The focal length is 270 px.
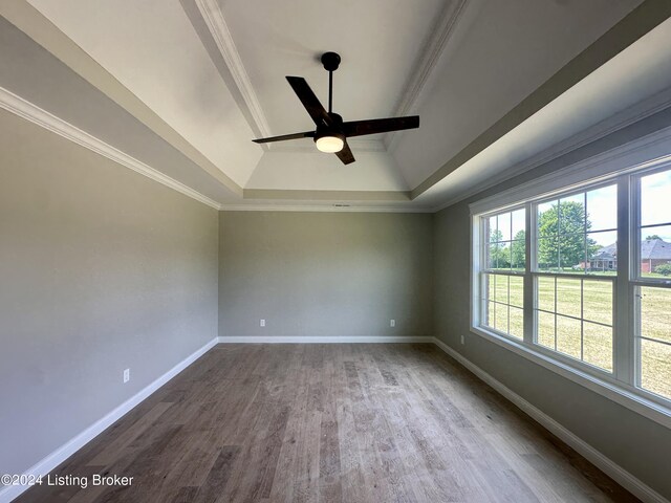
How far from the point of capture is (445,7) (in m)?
1.79

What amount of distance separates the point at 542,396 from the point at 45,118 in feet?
14.7

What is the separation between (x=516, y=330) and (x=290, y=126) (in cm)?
353

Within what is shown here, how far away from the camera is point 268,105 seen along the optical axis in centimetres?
292

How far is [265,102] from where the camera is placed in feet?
9.39

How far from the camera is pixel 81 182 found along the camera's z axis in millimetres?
2172

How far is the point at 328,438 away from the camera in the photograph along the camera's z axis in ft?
7.46

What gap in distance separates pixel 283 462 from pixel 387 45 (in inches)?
129

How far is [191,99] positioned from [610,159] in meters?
3.22

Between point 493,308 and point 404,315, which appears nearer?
point 493,308

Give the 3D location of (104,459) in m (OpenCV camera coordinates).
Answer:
(-1.72, 1.54, 2.03)

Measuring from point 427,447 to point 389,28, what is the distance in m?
3.20

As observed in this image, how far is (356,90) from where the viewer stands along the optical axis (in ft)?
8.89

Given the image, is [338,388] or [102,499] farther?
[338,388]

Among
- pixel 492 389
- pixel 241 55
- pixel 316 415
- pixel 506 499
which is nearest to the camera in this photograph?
pixel 506 499

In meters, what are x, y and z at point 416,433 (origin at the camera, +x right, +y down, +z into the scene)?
(0.70, 1.57, 2.35)

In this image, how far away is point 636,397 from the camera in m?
1.75

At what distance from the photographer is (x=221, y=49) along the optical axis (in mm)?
2072

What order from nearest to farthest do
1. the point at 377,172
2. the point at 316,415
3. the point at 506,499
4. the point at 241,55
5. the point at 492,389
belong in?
the point at 506,499, the point at 241,55, the point at 316,415, the point at 492,389, the point at 377,172

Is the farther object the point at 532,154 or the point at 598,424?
the point at 532,154

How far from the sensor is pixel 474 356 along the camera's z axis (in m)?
3.62

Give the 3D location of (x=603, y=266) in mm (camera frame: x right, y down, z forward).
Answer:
(2016, 114, 2055)

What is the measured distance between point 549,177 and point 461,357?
2668mm
